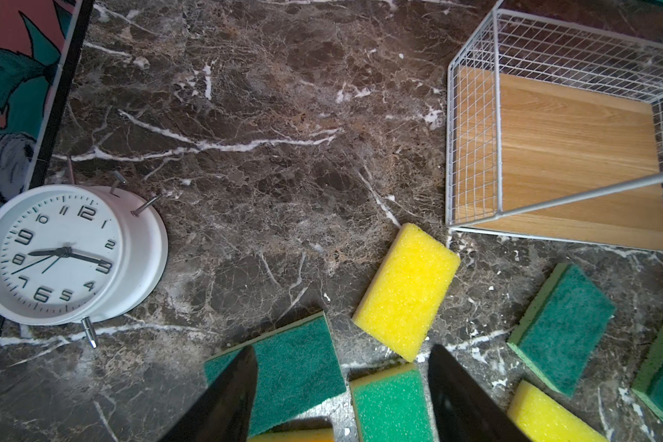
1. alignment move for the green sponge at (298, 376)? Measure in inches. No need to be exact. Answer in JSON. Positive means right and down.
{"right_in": -1, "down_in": 6}
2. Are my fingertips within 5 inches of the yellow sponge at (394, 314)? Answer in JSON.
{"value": false}
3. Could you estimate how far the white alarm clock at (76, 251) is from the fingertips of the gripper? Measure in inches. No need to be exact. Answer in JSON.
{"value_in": 10}
